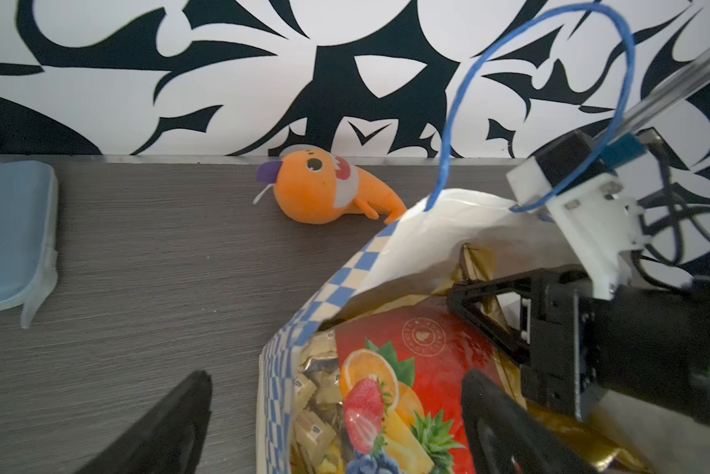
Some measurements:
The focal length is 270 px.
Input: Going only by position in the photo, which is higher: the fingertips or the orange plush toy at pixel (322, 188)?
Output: the orange plush toy at pixel (322, 188)
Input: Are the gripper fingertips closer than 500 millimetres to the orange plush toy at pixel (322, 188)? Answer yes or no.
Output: yes
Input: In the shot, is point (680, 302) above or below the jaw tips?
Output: above
